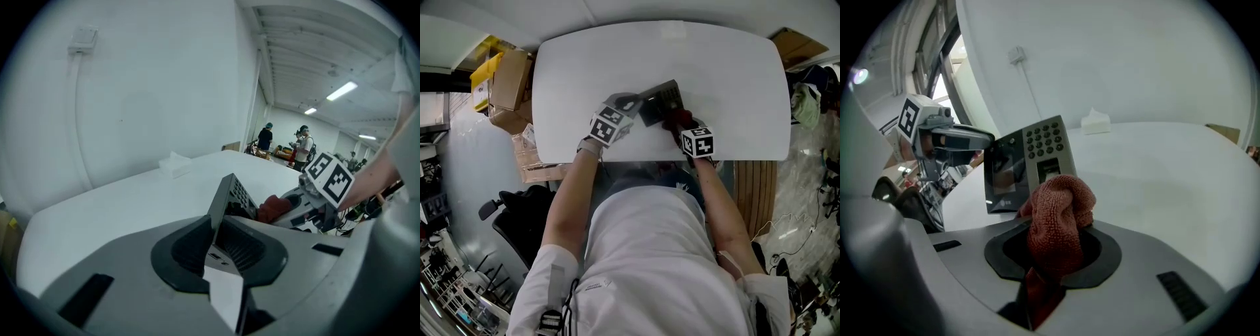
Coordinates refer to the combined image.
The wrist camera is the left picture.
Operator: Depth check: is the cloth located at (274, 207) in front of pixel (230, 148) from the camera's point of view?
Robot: Yes.
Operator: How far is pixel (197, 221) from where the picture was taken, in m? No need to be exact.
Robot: It's roughly 0.09 metres from the lens.
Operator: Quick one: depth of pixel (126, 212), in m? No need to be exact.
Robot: 0.21 metres.
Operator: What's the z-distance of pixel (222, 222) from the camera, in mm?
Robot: Roughly 107 millimetres from the viewpoint.
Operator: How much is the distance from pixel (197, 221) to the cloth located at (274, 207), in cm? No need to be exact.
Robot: Best guess: 18 centimetres.
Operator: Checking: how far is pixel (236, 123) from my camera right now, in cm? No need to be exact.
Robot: 122 centimetres.
